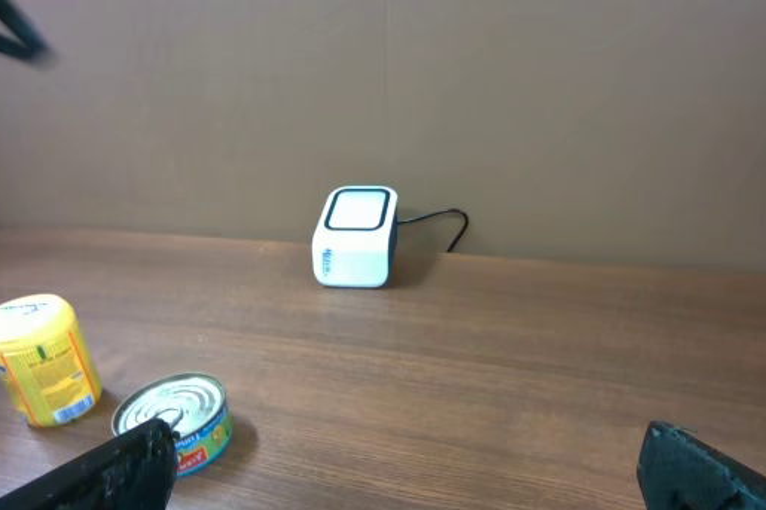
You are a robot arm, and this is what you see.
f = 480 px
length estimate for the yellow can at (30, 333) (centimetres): 10.0
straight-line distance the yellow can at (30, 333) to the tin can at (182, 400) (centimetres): 11.6
